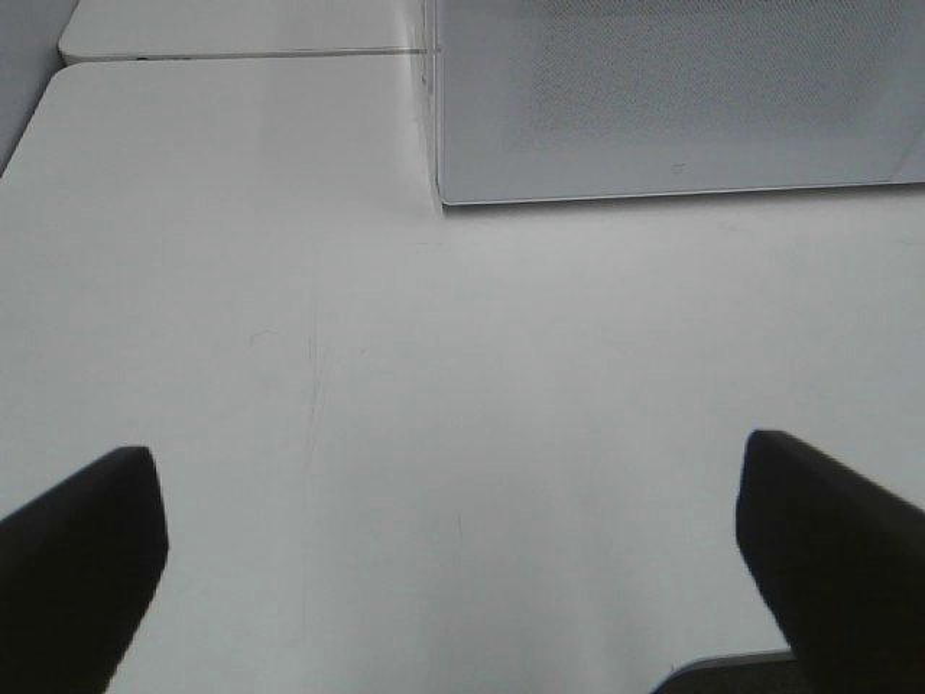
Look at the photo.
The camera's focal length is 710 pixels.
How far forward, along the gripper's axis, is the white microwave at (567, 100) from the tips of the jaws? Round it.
The white microwave: 0.37 meters.
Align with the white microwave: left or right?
Confirmed: right.
